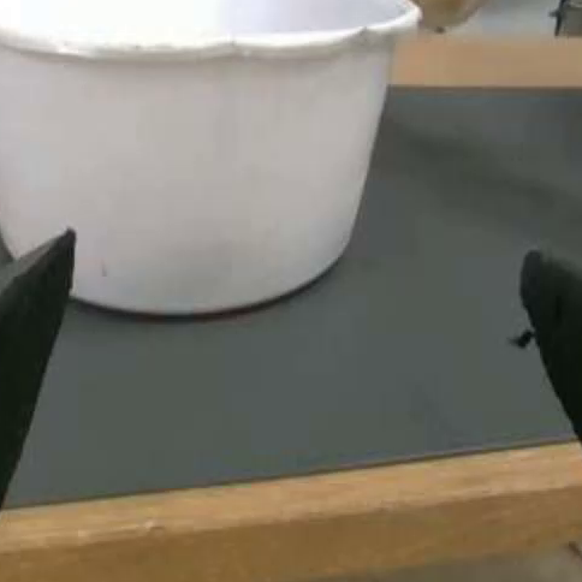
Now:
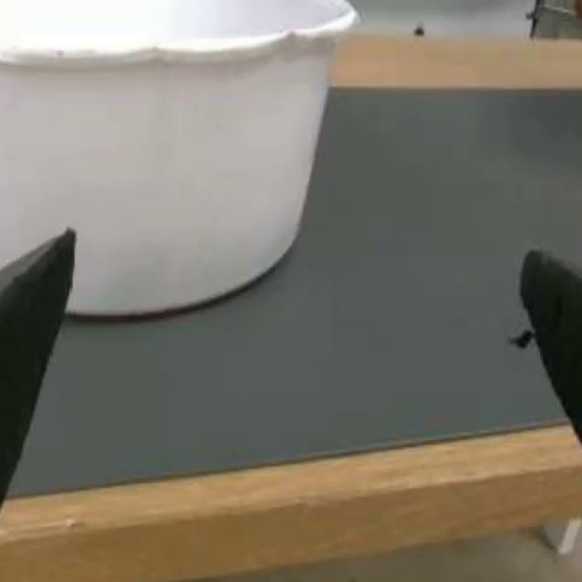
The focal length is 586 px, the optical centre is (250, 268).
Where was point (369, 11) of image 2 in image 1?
hidden
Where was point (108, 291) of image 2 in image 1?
[168, 289]
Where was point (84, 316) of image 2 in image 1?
[146, 315]
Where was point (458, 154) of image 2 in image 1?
[504, 154]
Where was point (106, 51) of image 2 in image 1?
[179, 46]
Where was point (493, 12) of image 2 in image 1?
[515, 10]
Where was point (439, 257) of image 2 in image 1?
[496, 259]
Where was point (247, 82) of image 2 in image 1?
[315, 78]
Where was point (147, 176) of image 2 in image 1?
[213, 173]
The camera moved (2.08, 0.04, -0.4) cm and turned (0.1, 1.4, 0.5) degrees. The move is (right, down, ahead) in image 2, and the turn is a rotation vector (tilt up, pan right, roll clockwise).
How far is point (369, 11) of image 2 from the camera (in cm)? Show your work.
Same point in image 1: hidden, so can't triangulate
Depth by eye ≈ 294.0 cm
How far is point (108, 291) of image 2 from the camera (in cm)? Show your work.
Same point in image 1: (168, 289)
Lens distortion: small
Without the rotation = (168, 289) rotated by (-0.1, -1.4, -0.5) degrees = (154, 291)
Disparity in x = 154 − 108 = 46 px
Pixels from centre = 154 − 250 = -96 px
Depth = (focal length × move right − pixels from centre × move ahead) ÷ disparity = (586 × 2.08 − (-96) × (-0.4)) ÷ 46 = (1218.88 − 38.4) ÷ 46 = 1180.48 ÷ 46 = 25.7 cm
